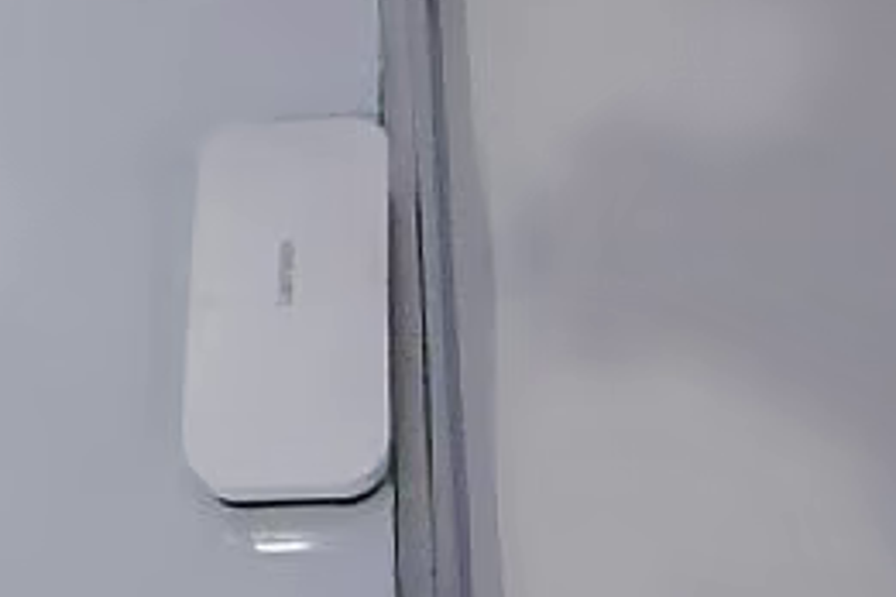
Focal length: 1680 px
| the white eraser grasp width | 2.3 in |
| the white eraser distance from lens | 19.2 in |
